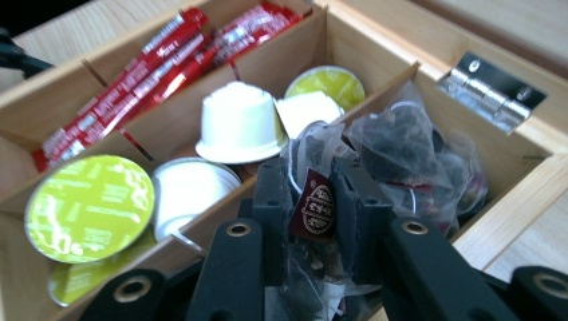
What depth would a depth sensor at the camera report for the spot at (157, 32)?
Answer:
~19.4 cm
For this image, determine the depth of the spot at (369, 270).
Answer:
~7.9 cm
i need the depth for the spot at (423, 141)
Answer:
~13.3 cm
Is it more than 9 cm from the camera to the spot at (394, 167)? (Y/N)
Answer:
Y
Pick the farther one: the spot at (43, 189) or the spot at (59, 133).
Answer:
the spot at (59, 133)
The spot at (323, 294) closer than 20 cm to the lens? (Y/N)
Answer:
Y
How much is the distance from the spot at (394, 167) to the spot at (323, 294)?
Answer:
~6.3 cm
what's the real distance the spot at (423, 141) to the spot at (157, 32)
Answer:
~17.8 cm
